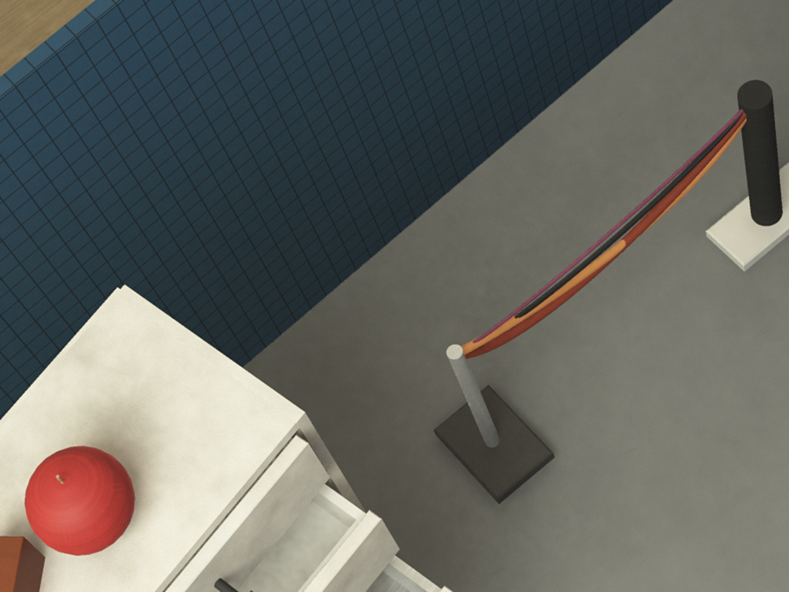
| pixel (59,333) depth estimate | 2.19 m |
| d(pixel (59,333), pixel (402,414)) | 0.44 m |
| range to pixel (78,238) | 2.10 m |
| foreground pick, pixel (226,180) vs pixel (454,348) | pixel (454,348) |
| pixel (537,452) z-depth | 1.88 m |
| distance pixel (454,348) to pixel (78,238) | 0.54 m |
